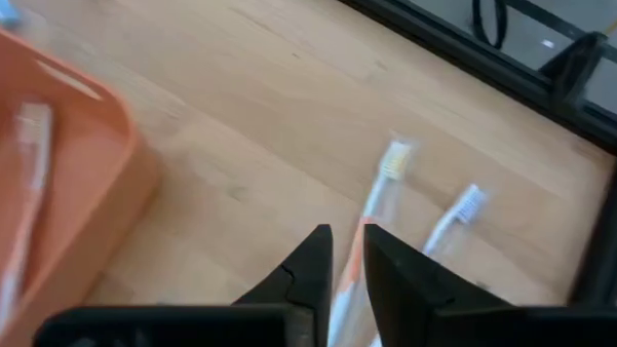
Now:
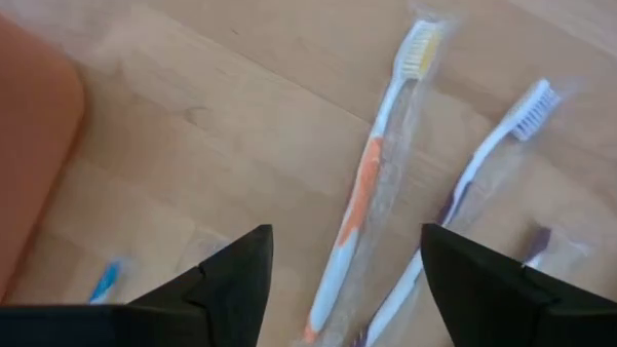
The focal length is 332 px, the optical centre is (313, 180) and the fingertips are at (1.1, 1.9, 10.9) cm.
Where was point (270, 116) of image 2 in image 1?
[292, 197]
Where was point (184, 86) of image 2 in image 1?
[231, 172]
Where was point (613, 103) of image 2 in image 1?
[519, 202]
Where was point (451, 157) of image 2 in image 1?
[416, 233]
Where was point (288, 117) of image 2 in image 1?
[305, 198]
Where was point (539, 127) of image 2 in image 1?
[474, 214]
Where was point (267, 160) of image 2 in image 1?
[288, 228]
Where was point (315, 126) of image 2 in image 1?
[323, 206]
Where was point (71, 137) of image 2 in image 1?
[145, 202]
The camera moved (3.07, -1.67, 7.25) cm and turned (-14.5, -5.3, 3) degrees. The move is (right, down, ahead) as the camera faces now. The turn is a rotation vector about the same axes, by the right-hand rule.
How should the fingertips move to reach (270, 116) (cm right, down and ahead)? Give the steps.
Same point in image 1: (292, 197)
Lens distortion: small
With the camera's turn undone = (292, 197) rotated by (14.5, 5.3, -3) degrees = (321, 112)
Shift in x = 321 - 270 = 51 px
Pixels from centre = 321 - 313 = 8 px
Depth = (focal length × move right - pixels from centre × move ahead) / shift = (332 × 3.07 - 8 × 7.25) / 51 = (1019.24 - 58) / 51 = 961.24 / 51 = 18.8 cm
Right of the camera = (x - centre x) × depth / focal length = (270 - 313) × 18.8 / 332 = -2.4 cm
Down from the camera = (y - centre y) × depth / focal length = (116 - 180) × 18.8 / 332 = -3.6 cm
From the fingertips = (right, down, depth) - fingertips = (-2.4, -3.6, 18.8) - (1.1, 1.9, 10.9) = (-3.5, -5.5, 7.9) cm
If I closed now, would that point be between the fingertips? no
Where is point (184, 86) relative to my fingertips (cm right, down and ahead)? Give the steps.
Same point in image 1: (231, 172)
Lens distortion: small
With the camera's turn undone = (231, 172) rotated by (14.5, 5.3, -3) degrees = (258, 90)
Shift in x = 258 - 184 = 74 px
Pixels from centre = 258 - 313 = -55 px
Depth = (focal length × move right - pixels from centre × move ahead) / shift = (332 × 3.07 - (-55) × 7.25) / 74 = (1019.24 - (-398.75)) / 74 = 1417.99 / 74 = 19.2 cm
Right of the camera = (x - centre x) × depth / focal length = (184 - 313) × 19.2 / 332 = -7.5 cm
Down from the camera = (y - centre y) × depth / focal length = (86 - 180) × 19.2 / 332 = -5.4 cm
From the fingertips = (right, down, depth) - fingertips = (-7.5, -5.4, 19.2) - (1.1, 1.9, 10.9) = (-8.6, -7.3, 8.3) cm
If I closed now, would that point be between the fingertips? no
